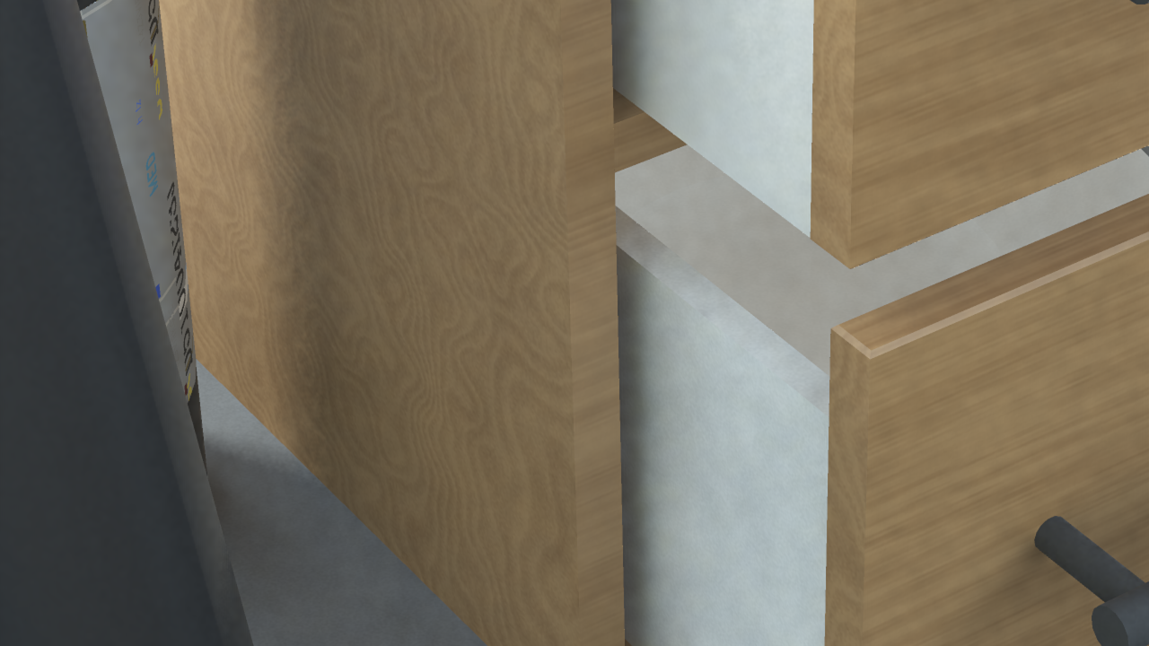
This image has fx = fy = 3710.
Q: Give the depth of point (90, 167) relative to the camera.
A: ~40.7 cm.
Q: Point (194, 576) and point (518, 327): distance?
A: ~32.5 cm.
Q: Distance of point (617, 398) from the lens?
A: ~75.9 cm.
Q: Please tell me the depth of point (884, 142) as seen from the camera.
A: ~66.5 cm.
Q: Let me know the depth of point (432, 171).
A: ~77.1 cm.
Q: How far is it from point (311, 604) over to point (90, 167)?
A: ~44.6 cm.
Q: How far off is point (884, 142) from point (617, 398)?
A: ~11.6 cm.
